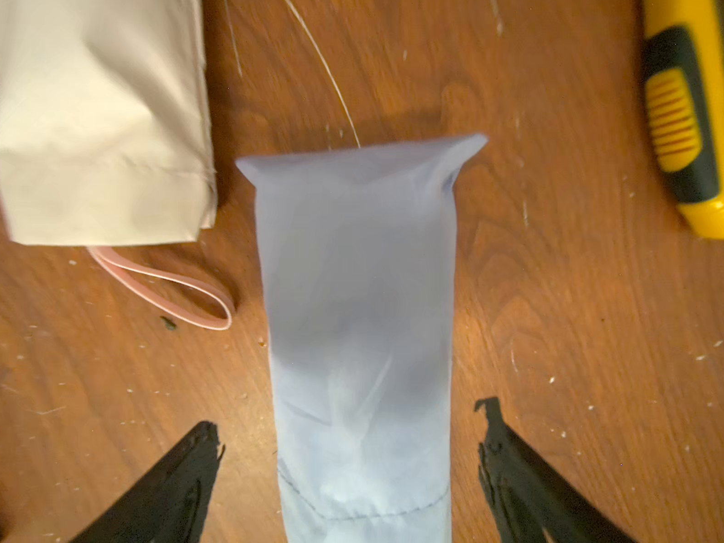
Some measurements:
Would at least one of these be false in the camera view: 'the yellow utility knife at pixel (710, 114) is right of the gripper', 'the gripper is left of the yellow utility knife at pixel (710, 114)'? no
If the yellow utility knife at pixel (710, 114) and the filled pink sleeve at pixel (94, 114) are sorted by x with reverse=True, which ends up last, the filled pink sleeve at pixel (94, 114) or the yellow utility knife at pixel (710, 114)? the filled pink sleeve
